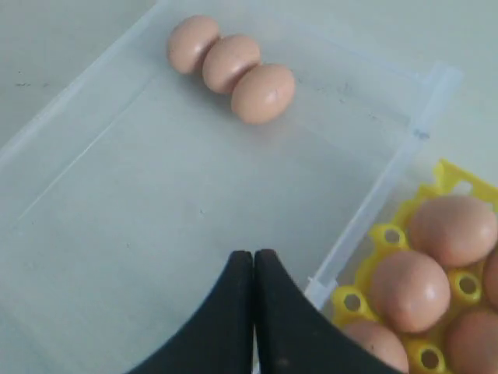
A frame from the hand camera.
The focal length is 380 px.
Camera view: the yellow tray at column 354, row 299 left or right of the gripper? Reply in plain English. Pretty sure it's right.
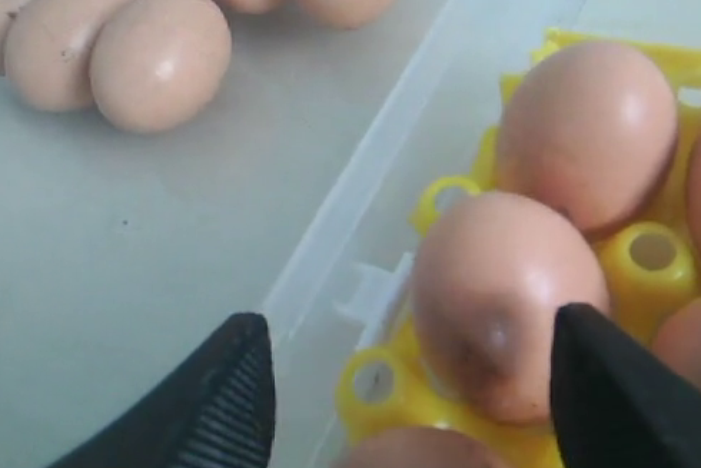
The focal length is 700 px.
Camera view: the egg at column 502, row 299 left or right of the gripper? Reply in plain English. Pretty sure it's right.
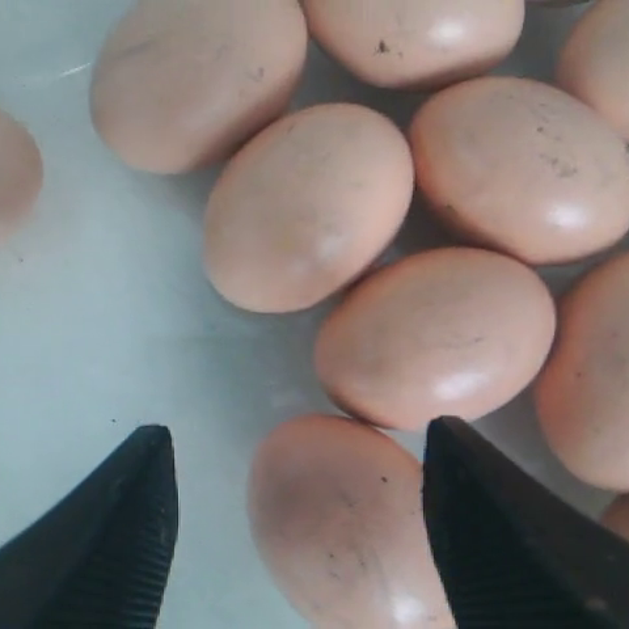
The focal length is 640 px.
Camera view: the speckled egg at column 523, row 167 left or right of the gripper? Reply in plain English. Pretty sure it's right.
